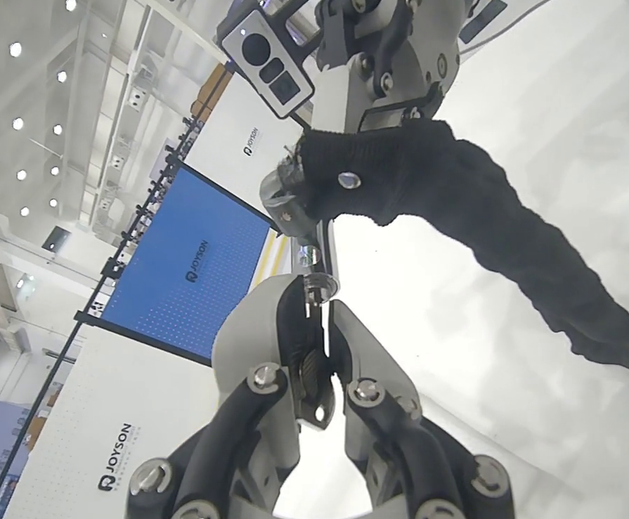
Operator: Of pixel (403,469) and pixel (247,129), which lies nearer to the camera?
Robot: pixel (403,469)
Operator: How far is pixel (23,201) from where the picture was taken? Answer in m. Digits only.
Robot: 4.93
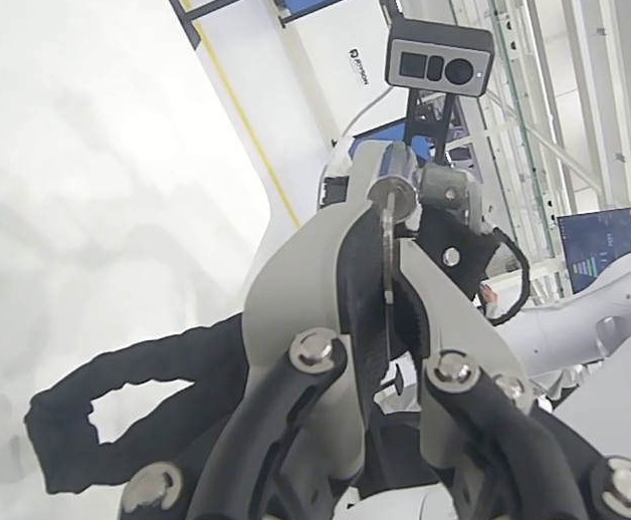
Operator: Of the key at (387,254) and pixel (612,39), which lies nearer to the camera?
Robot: key at (387,254)
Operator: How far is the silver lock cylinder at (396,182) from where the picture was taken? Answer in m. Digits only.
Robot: 0.17
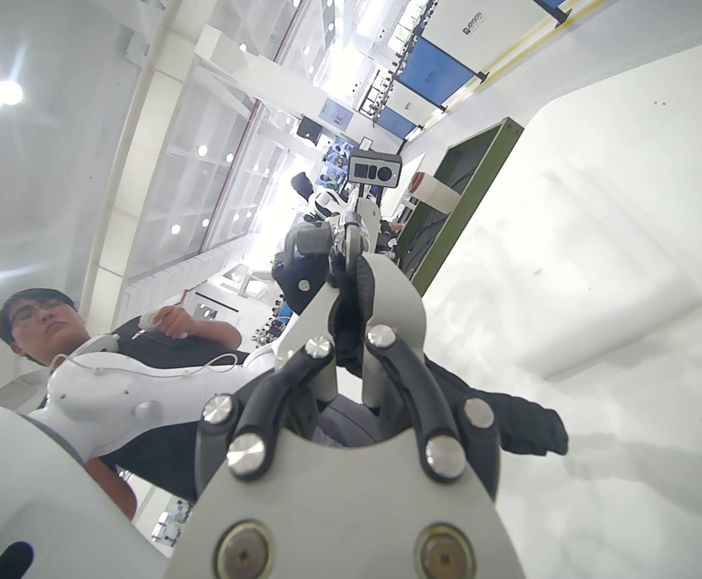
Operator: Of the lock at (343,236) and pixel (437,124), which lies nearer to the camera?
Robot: lock at (343,236)
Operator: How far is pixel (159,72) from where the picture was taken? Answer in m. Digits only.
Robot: 3.78
